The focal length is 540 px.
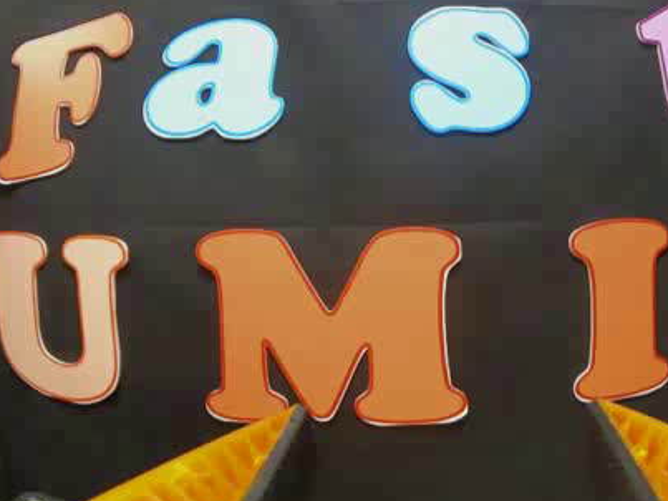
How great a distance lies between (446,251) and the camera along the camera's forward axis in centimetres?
67.7

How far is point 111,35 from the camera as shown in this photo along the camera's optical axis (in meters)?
0.812

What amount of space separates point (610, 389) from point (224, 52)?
0.786 m

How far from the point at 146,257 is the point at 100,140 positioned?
0.229m

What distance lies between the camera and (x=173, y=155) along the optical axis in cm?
75.6

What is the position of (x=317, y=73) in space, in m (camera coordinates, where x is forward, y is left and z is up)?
(0.747, 0.031, 0.288)

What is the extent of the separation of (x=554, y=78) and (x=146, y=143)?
2.011 feet

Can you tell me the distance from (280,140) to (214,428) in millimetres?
462

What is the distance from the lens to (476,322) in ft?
2.178

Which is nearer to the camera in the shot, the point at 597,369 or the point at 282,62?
the point at 597,369

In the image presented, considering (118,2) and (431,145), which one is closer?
(431,145)

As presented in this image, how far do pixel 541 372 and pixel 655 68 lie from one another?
55.7 centimetres

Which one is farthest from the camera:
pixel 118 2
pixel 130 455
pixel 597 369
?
pixel 118 2

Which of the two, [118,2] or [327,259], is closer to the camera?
[327,259]

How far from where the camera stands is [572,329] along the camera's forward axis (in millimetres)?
648

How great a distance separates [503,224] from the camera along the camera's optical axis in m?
0.674

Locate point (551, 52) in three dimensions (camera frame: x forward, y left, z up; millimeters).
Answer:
(711, -316, 338)

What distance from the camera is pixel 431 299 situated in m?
0.673

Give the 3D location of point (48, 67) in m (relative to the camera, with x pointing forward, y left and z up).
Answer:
(0.816, 0.524, 0.339)

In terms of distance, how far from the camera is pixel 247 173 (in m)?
0.736

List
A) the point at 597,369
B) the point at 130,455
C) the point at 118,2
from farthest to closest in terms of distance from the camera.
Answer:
the point at 118,2, the point at 130,455, the point at 597,369

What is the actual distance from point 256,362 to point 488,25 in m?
0.645

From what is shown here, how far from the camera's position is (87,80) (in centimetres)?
80.2
